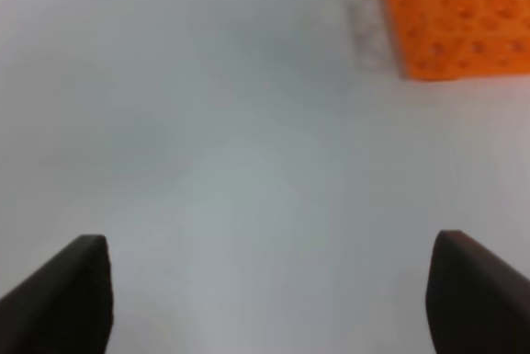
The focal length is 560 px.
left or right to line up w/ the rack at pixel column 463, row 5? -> Right
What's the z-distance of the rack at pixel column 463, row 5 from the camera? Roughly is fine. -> Approx. 0.42m
